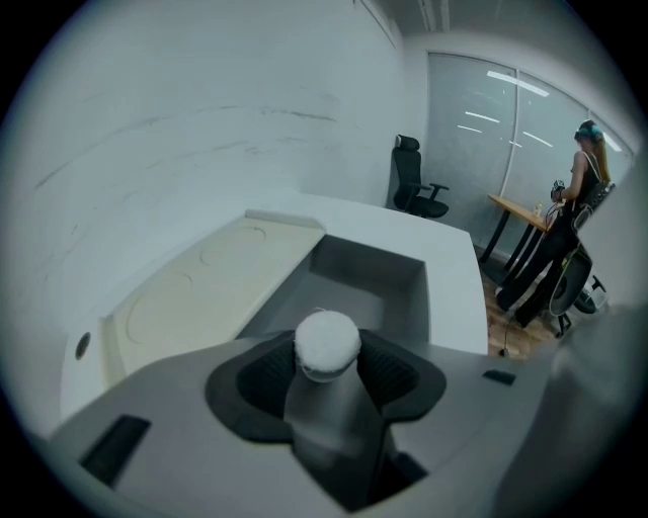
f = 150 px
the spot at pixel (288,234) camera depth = 16.9 centimetres.
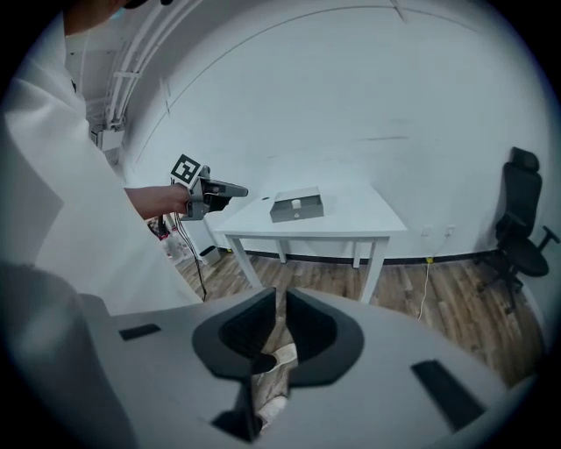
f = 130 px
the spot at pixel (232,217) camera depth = 81.7 centimetres.
